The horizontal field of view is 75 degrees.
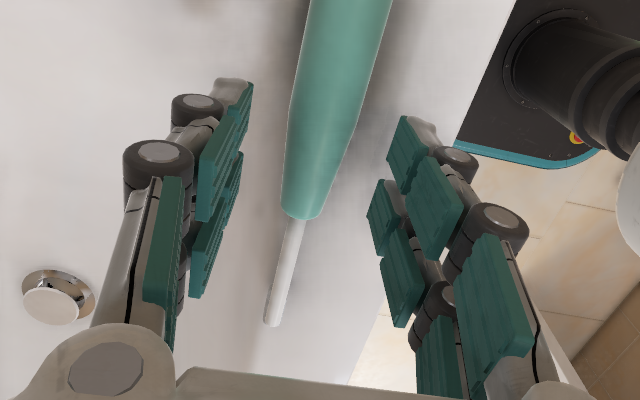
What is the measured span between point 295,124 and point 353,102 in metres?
0.023

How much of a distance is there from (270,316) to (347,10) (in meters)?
0.147

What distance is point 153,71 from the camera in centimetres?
19.5

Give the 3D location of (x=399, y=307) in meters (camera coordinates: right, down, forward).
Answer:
(0.024, 0.032, 0.125)

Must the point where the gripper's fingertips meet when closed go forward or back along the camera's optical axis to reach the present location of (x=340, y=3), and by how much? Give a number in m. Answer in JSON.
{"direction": "back", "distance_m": 0.018}

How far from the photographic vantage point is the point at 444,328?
10.7 centimetres

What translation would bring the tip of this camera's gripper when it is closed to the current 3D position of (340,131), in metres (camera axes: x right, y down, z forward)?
(0.009, -0.018, 0.004)

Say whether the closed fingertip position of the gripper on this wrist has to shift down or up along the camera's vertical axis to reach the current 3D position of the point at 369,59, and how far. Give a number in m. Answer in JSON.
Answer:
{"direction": "up", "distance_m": 0.041}

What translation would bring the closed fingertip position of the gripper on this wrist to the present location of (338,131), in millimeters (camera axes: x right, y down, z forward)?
(8, -18, 4)

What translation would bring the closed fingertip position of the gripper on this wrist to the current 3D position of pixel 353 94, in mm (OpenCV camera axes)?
(13, -30, -2)

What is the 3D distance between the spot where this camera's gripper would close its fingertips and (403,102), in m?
0.057

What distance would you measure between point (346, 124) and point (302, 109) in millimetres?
17

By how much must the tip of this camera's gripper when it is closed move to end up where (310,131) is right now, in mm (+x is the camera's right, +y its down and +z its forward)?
(-2, -18, 3)

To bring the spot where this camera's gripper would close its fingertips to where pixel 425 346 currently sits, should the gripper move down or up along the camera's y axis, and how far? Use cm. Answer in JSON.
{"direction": "down", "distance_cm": 4.7}

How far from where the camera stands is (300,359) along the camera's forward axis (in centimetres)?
26.5

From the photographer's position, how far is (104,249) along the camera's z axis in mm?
330

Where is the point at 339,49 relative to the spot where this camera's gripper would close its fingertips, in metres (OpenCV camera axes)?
(0.008, -0.042, -0.012)

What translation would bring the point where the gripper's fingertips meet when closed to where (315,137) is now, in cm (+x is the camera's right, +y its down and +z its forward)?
(0.0, -1.6, 0.4)

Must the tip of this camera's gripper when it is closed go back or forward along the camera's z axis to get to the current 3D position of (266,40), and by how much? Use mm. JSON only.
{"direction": "forward", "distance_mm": 22}

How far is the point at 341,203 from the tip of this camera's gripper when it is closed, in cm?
5.6
